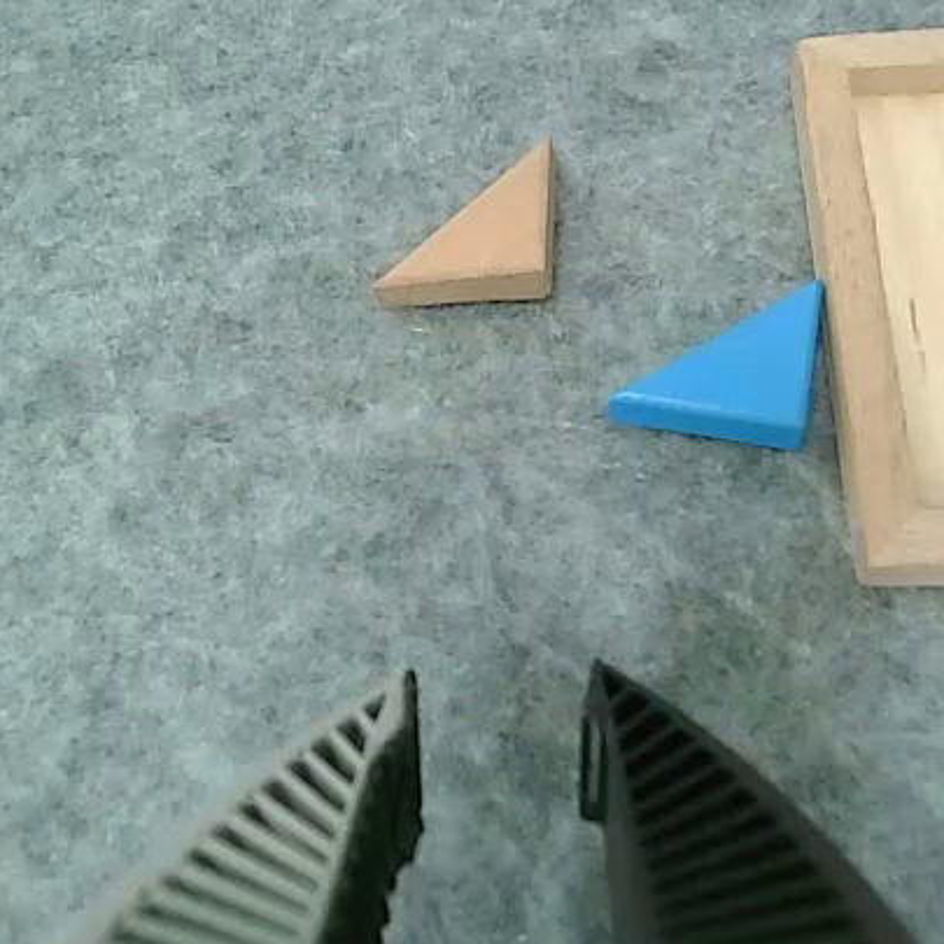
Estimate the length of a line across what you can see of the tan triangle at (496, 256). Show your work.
Real span: about 2.3 cm
Edge pixels: (458, 212), (534, 301)
Apparent span = sqrt((534 - 458)^2 + (301 - 212)^2) = 117 px
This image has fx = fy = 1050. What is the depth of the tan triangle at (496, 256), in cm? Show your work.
Depth = focal length * real span / apparent span = 1050 * 2.3 / 117 = 20.6 cm
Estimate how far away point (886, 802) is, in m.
0.162
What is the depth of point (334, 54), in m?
0.247
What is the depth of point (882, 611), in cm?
17.5
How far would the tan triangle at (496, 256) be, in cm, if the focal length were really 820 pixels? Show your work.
Depth = focal length * real span / apparent span = 820 * 2.3 / 117 = 16.1 cm
